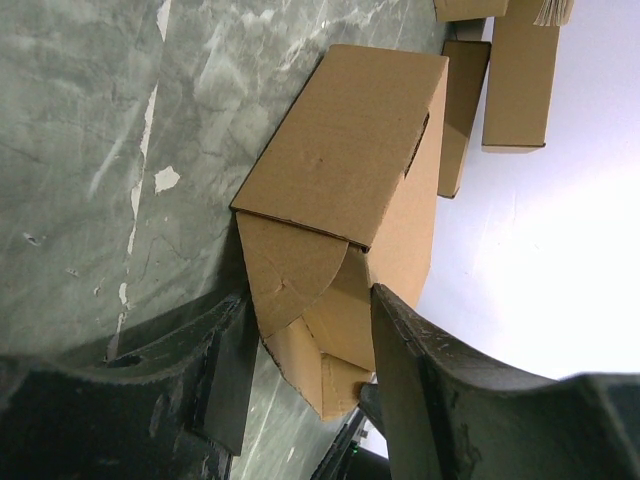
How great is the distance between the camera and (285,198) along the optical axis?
13.2cm

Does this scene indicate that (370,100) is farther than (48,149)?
Yes

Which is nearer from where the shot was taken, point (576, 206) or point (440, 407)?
point (440, 407)

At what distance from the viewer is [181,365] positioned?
7.5 centimetres

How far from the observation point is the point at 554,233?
627mm

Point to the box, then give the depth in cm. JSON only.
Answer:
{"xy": [350, 161], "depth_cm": 13.6}

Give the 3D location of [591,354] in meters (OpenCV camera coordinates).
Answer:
(0.434, 0.178, 0.617)

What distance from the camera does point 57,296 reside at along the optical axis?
8.2 centimetres

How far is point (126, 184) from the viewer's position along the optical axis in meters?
0.092

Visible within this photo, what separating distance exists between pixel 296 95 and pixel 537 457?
0.146 metres

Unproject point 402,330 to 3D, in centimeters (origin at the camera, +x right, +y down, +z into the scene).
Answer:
(2.2, 2.3, 10.2)

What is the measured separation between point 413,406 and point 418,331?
2.0 centimetres

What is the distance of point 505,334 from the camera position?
66.1cm

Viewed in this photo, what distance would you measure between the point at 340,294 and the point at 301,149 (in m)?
0.061

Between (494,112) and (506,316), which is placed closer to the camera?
(494,112)

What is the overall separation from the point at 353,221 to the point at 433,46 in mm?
356

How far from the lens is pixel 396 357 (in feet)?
0.344

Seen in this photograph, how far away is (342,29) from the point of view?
7.21 inches
